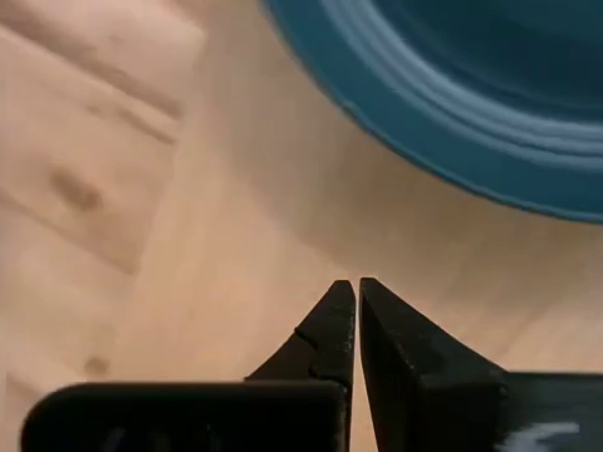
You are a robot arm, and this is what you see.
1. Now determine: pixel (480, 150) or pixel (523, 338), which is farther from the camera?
pixel (523, 338)
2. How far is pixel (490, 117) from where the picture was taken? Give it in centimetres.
15.0
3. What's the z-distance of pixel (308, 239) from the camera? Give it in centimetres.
19.4
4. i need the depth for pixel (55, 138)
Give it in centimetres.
22.1
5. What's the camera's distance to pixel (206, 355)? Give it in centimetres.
23.0
